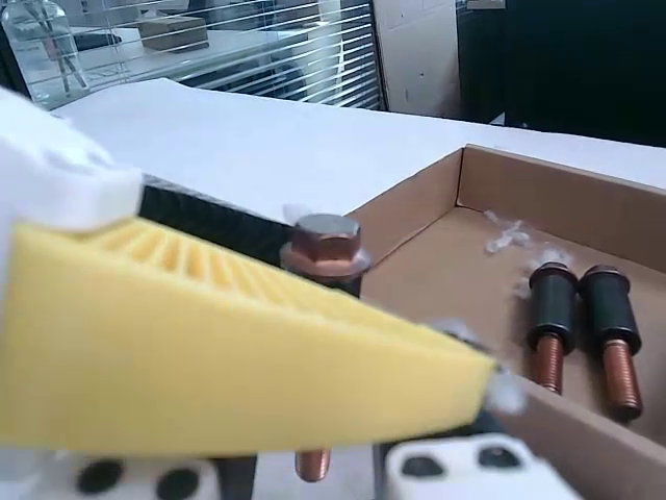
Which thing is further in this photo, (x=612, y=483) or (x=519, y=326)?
(x=519, y=326)

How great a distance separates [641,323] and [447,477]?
0.18 meters

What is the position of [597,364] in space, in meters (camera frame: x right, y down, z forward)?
(0.101, 0.045, 0.187)

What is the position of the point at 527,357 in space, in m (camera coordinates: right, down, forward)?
(0.076, 0.045, 0.197)

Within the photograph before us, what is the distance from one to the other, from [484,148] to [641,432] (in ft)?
0.57

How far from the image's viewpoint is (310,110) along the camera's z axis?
542 mm

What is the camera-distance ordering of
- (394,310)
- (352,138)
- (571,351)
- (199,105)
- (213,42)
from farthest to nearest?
(213,42)
(199,105)
(352,138)
(394,310)
(571,351)

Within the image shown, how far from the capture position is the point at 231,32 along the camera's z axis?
3.493 feet

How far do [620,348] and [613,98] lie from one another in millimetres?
574

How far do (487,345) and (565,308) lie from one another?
0.04 metres

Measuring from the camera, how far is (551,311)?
19.5 cm

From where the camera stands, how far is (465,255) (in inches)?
10.31

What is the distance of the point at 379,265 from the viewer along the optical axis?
0.860 ft

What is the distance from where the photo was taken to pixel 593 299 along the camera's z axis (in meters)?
0.20

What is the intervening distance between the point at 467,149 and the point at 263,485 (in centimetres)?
21.6

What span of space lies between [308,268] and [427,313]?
14.0 cm

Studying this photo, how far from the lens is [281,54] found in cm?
106.5

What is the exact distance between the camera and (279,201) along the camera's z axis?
0.35 metres

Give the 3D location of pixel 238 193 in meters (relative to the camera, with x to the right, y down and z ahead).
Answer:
(-0.082, -0.044, 0.365)

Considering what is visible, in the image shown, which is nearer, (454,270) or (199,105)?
(454,270)

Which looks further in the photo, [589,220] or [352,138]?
[352,138]

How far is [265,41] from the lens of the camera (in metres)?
1.02

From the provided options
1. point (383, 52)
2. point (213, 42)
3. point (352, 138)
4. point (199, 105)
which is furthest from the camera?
point (383, 52)
